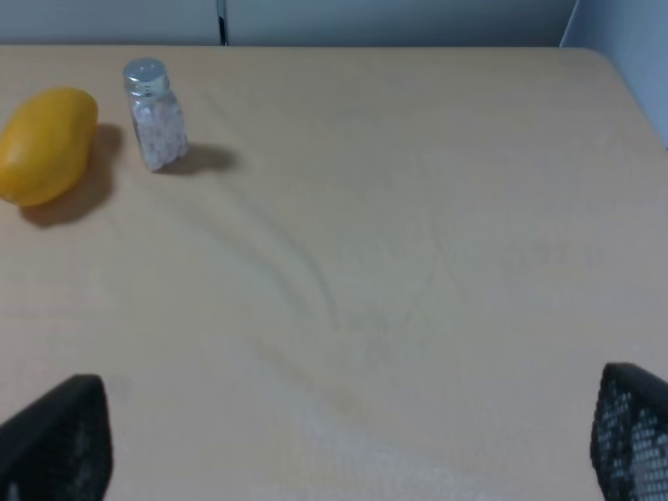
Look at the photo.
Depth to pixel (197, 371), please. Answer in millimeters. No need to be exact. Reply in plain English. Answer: Seen from the camera, pixel (197, 371) lies at a depth of 412 millimeters.
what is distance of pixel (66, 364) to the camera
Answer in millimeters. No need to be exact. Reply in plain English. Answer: From the lens, pixel (66, 364) is about 410 millimeters away.
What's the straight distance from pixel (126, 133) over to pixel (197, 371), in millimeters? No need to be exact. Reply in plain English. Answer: Pixel (126, 133) and pixel (197, 371) are 249 millimeters apart.
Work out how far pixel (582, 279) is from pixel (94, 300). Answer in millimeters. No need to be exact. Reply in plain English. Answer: Between pixel (582, 279) and pixel (94, 300), the distance is 357 millimeters.
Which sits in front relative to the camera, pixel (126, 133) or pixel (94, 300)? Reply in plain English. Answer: From the camera's viewpoint, the closer of pixel (126, 133) and pixel (94, 300) is pixel (94, 300).
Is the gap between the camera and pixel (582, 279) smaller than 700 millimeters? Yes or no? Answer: yes
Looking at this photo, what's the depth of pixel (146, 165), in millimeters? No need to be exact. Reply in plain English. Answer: From where the picture was taken, pixel (146, 165) is about 527 millimeters away.
